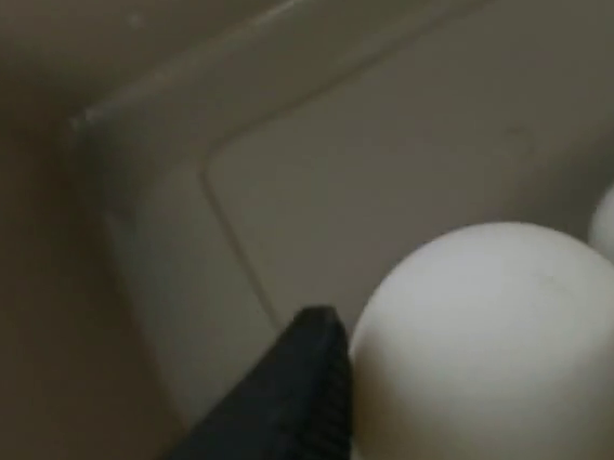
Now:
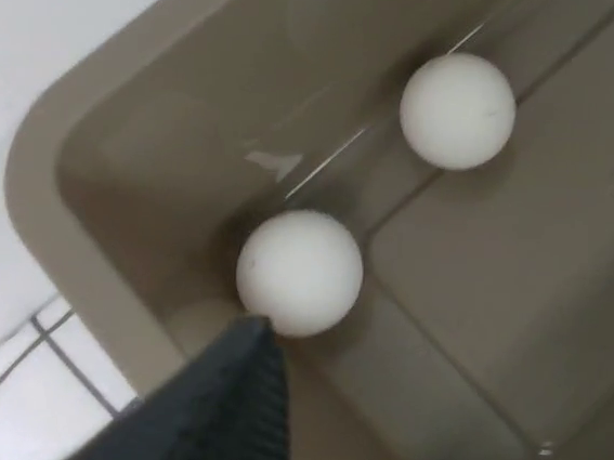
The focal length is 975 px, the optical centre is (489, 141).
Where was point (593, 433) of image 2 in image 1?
hidden
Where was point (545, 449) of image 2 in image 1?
hidden
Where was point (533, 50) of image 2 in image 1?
out of view
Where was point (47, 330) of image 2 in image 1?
out of view
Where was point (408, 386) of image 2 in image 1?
[202, 329]
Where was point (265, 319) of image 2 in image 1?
on the gripper
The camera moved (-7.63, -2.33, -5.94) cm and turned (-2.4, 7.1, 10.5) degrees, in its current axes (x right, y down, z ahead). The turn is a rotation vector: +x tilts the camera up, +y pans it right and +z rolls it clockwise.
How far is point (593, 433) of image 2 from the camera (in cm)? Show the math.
Same point in image 1: hidden, so can't triangulate
Estimated depth ≈ 31.4 cm
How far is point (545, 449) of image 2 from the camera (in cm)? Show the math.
Same point in image 1: hidden, so can't triangulate
Estimated depth ≈ 31.3 cm
